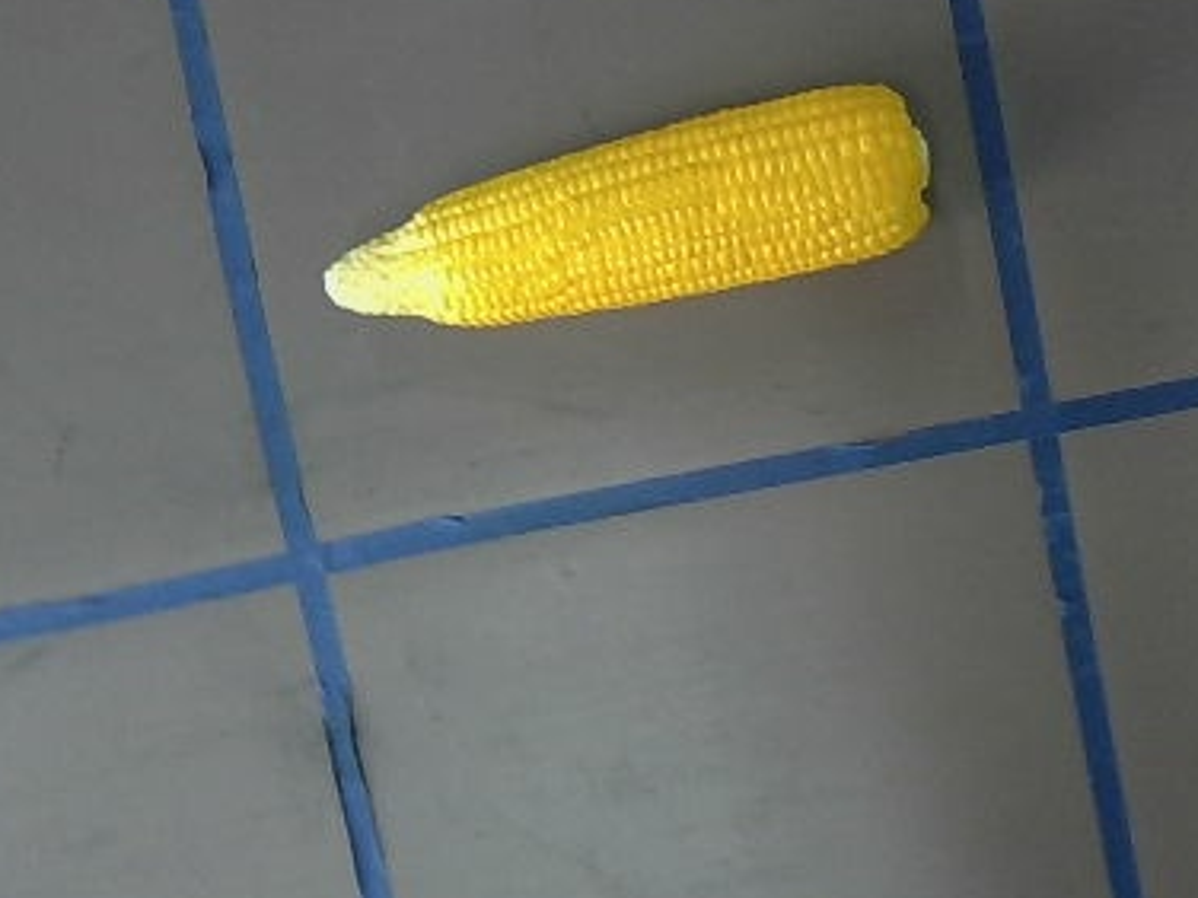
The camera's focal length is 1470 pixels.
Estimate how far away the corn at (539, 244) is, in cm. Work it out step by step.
Physical size ≈ 18.5 cm
Endpoints: (326, 294), (931, 154)
Size in the image = √((931 − 326)² + (294 − 154)²) = 621 px
Distance = focal length × physical size ÷ size in the image = 1470 × 18.5 ÷ 621 = 43.8 cm
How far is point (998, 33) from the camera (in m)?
0.457
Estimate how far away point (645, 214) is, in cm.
42.2
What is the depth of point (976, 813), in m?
0.475
